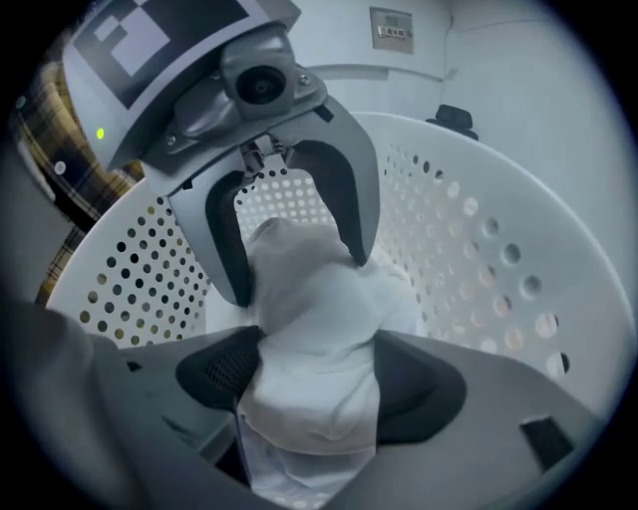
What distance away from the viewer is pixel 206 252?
2.98 inches

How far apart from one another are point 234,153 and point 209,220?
3.7 centimetres

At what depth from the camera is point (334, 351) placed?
0.080m

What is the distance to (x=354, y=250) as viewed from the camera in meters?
0.114

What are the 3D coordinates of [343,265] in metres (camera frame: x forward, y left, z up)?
(0.127, -0.021, -0.010)

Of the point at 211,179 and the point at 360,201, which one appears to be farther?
the point at 360,201

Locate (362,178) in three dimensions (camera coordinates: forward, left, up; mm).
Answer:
(86, -27, 47)

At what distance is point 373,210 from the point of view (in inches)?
3.85

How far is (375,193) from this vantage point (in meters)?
0.093

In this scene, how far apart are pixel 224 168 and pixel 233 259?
5.4 cm

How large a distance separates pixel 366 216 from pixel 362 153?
0.040m

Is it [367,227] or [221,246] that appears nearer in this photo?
[221,246]

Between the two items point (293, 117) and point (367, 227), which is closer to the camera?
point (293, 117)

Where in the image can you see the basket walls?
(478,249)

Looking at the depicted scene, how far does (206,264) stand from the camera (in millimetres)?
79

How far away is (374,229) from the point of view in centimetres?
10.4

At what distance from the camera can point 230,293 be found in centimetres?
10.6

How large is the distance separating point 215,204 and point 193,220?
15 millimetres
